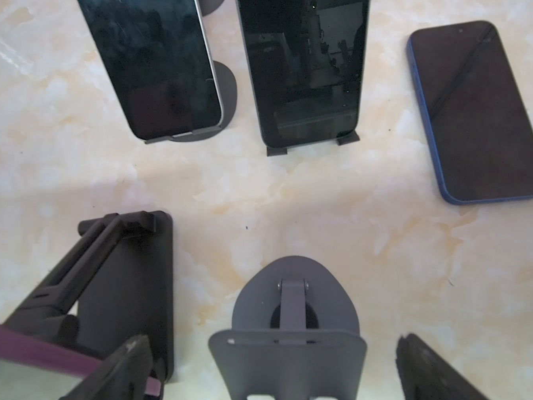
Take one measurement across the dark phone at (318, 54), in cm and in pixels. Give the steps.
True span ≈ 7.0 cm
Edges: (247, 54), (364, 54)
Span in the image = 364 − 247 = 117 px
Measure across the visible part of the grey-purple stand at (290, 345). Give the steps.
True span ≈ 5.6 cm
Edges: (208, 345), (365, 345)
Span in the image = 365 − 208 = 157 px
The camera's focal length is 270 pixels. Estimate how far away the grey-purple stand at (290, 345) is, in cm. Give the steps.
Depth = focal length × true span ÷ span in the image = 270 × 5.6 ÷ 157 = 9.6 cm
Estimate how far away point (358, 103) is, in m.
0.182
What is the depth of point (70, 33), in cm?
29.4
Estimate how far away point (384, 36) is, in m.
0.246
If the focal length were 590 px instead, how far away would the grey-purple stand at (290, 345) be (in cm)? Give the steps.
Depth = focal length × true span ÷ span in the image = 590 × 5.6 ÷ 157 = 21.0 cm
